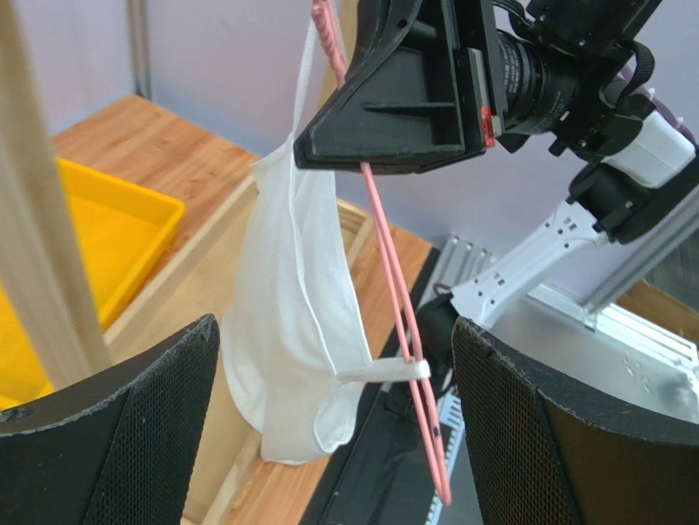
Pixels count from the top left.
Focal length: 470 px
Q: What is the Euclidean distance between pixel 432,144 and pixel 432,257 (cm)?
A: 68.2 cm
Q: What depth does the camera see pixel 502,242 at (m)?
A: 0.918 m
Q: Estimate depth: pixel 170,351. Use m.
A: 0.107 m
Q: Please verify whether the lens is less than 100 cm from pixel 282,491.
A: Yes
